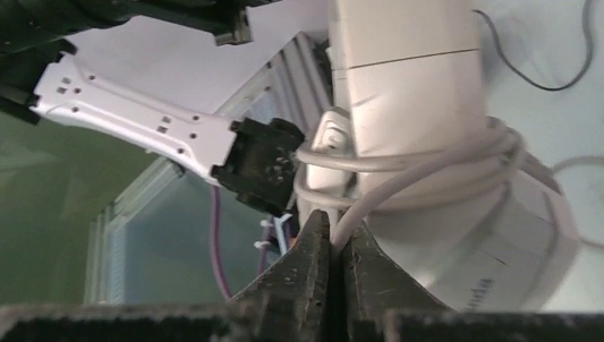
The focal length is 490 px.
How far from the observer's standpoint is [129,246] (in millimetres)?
871

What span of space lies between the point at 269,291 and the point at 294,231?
0.516 meters

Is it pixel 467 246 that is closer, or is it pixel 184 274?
pixel 467 246

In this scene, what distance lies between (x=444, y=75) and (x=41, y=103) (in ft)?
1.484

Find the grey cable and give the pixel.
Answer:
[386, 191]

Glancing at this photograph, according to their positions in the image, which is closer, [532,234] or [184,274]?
[532,234]

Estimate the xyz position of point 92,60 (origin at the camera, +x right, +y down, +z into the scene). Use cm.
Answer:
(-30.7, -16.3, 73.7)

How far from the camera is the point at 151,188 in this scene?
2.938ft

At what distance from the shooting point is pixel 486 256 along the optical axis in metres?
0.139

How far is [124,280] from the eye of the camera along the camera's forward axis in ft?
2.731

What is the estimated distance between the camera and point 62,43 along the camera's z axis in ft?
1.619

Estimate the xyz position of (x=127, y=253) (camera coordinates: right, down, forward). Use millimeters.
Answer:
(-299, 141, 868)

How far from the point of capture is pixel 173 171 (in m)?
0.863

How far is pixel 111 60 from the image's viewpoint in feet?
2.433

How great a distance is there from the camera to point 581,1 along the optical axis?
436 mm

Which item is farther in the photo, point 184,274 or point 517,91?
point 184,274

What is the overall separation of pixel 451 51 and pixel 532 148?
0.330m

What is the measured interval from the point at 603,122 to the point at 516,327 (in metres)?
0.424
